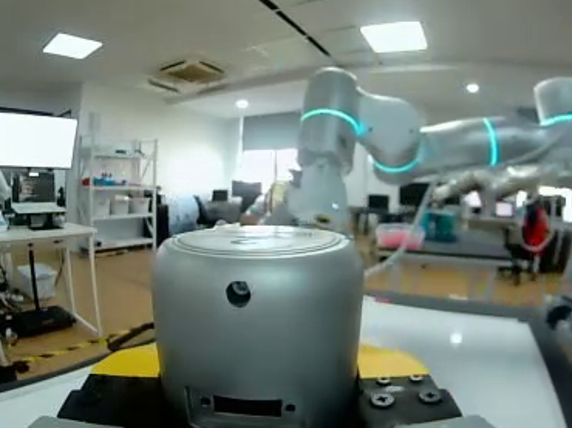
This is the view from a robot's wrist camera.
For this image, determine the depth of the point at <240, 17>. Tell me briefly.
Answer:
Roughly 267 cm.
From the point at <509, 315>, how far is the point at <240, 17>? Tell me briefly.
Answer:
About 308 cm.
Estimate the depth separation of the point at <90, 175> relative to the point at <156, 36>. Answer in a sentence.
Answer:
The point at <90, 175> is farther by 89 cm.
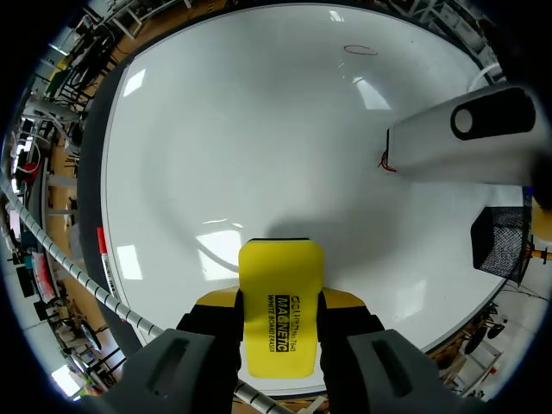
For this image, determine the depth of the point at <341, 205>. Tell me briefly.
Answer:
Roughly 15 cm.
From the point at <341, 205>, how far is the point at <160, 300>? Tell me briefly.
Answer:
About 22 cm.
Estimate the depth separation of the point at <404, 278> relative to the point at <240, 263>. Answer in a sentence.
Answer:
The point at <404, 278> is farther by 5 cm.
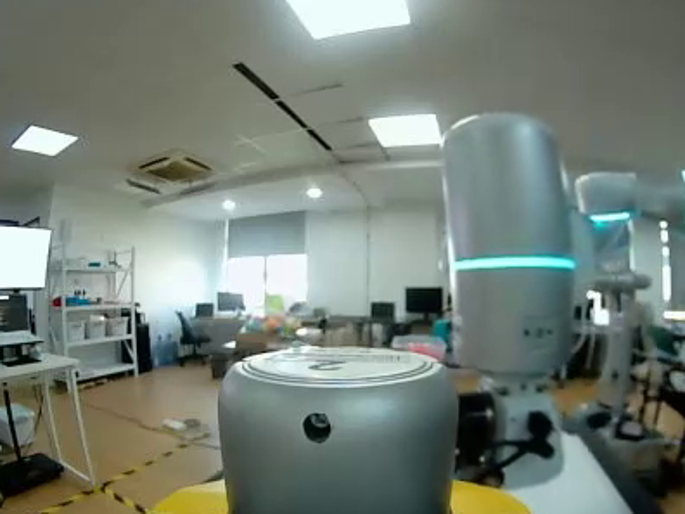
For this image, determine the depth of the point at <203, 386>. Tell me briefly.
Answer:
Roughly 391 cm.
From the point at <505, 421>, how far is the point at <173, 253>? Tell me briefly.
Answer:
About 587 cm.
